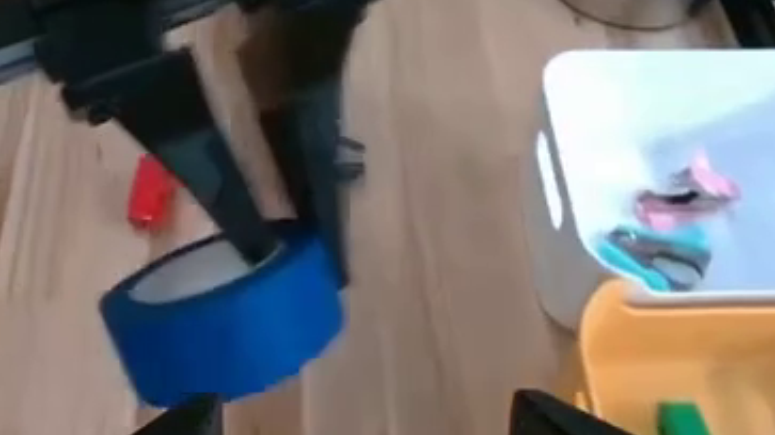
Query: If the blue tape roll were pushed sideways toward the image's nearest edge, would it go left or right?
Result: Left.
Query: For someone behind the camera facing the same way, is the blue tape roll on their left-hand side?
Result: Yes.
